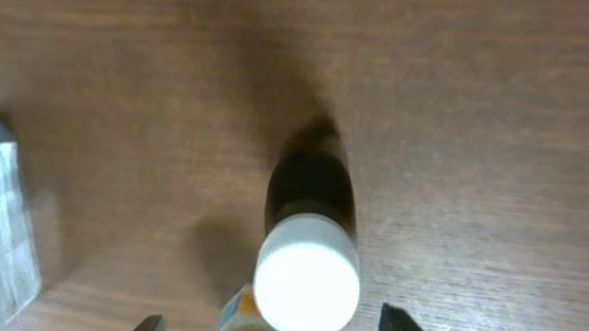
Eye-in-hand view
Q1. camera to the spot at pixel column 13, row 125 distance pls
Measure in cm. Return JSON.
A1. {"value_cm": 24.0}

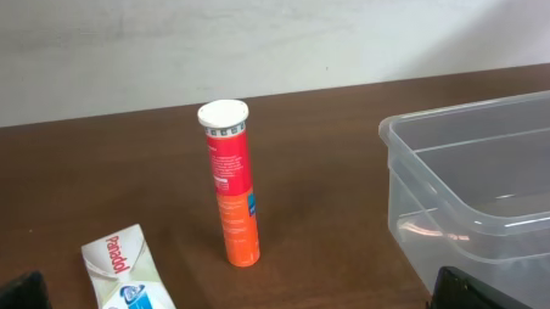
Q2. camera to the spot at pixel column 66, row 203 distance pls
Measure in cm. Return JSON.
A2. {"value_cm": 41.7}

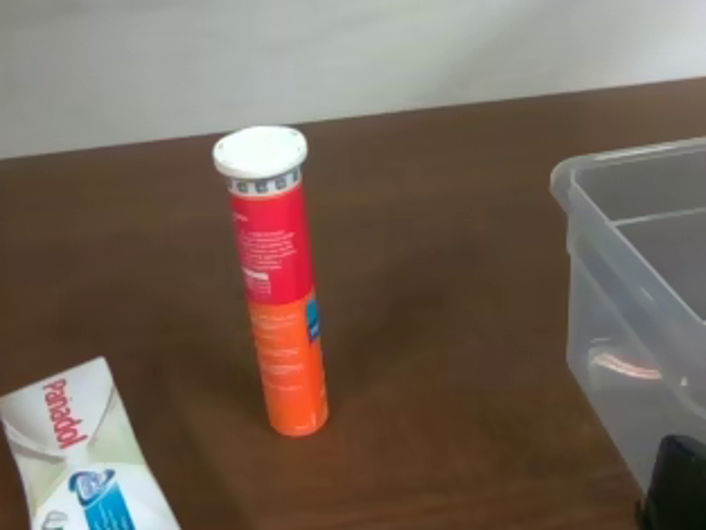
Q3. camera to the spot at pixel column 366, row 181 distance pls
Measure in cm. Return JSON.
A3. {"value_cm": 53.0}

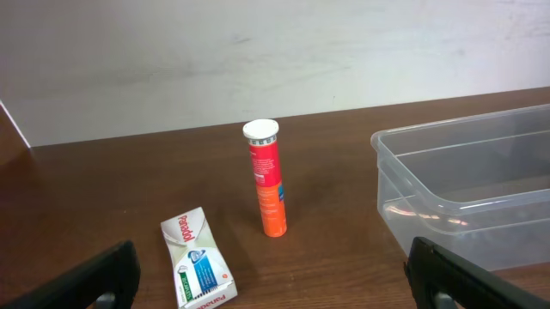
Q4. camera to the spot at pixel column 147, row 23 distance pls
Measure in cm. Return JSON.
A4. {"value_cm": 53.4}

